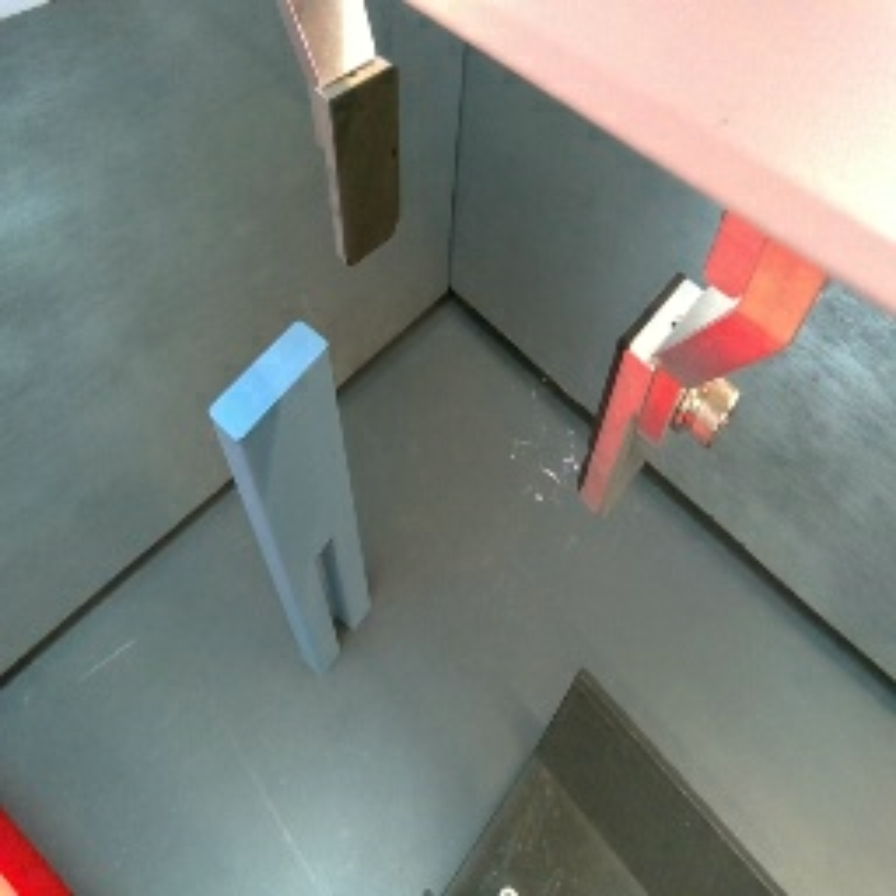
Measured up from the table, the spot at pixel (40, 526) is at 1.5 inches.
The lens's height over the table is 11.0 inches.
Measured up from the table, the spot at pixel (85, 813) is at 0.0 inches.
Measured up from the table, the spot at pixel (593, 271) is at 2.0 inches.
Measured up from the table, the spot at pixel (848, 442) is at 2.2 inches.
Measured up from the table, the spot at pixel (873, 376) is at 3.0 inches.
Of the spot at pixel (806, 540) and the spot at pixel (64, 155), the spot at pixel (64, 155) is higher.
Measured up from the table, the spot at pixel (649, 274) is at 2.4 inches.
